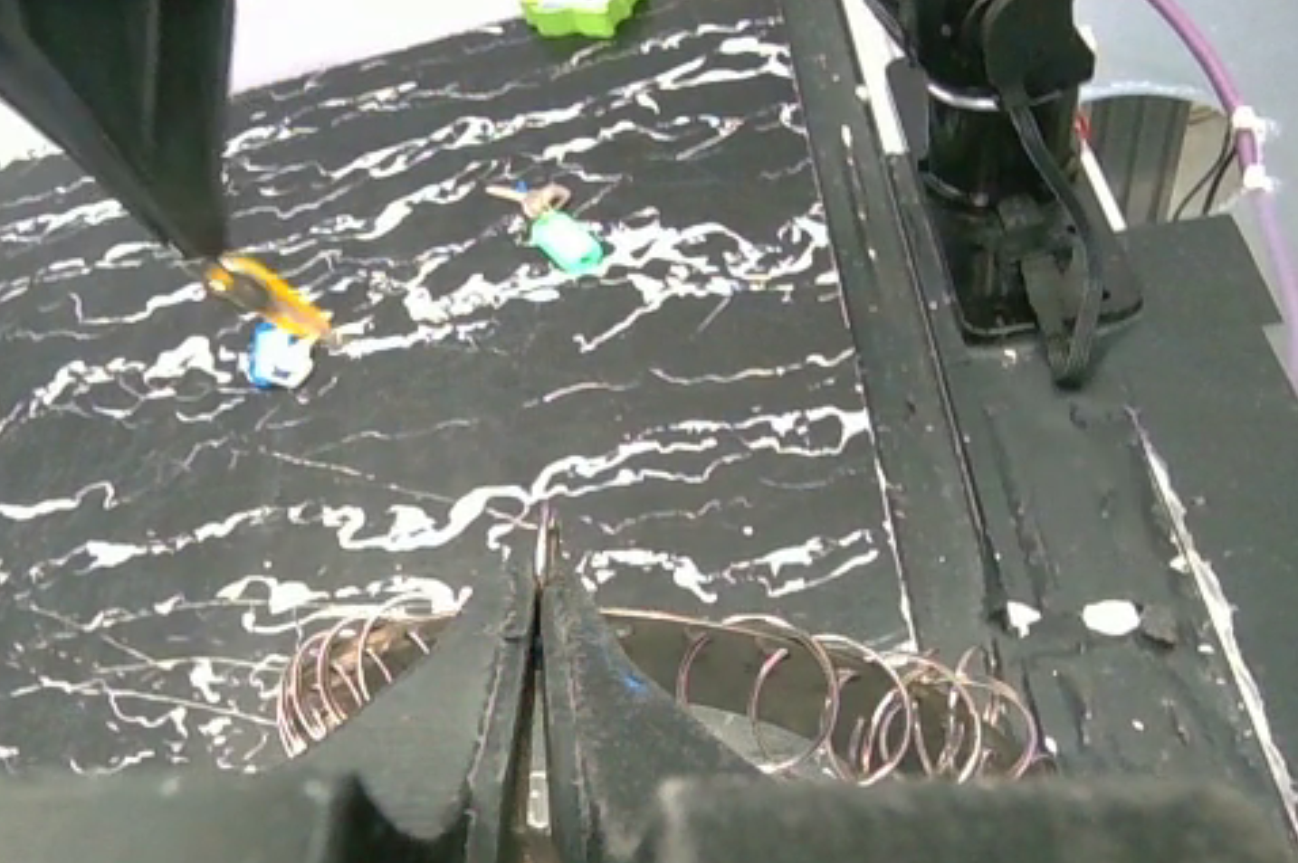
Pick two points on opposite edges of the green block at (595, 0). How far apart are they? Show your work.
Physical size ~ 7.6 cm
Edges: (522, 0), (642, 0)
Size in the image = 642 - 522 = 120 px
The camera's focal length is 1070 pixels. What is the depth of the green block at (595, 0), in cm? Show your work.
Depth = focal length * physical size / size in the image = 1070 * 7.6 / 120 = 67.8 cm
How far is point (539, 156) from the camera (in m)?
0.604
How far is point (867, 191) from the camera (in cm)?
52.2
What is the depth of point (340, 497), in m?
0.491
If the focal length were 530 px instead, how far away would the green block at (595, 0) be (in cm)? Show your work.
Depth = focal length * physical size / size in the image = 530 * 7.6 / 120 = 33.6 cm
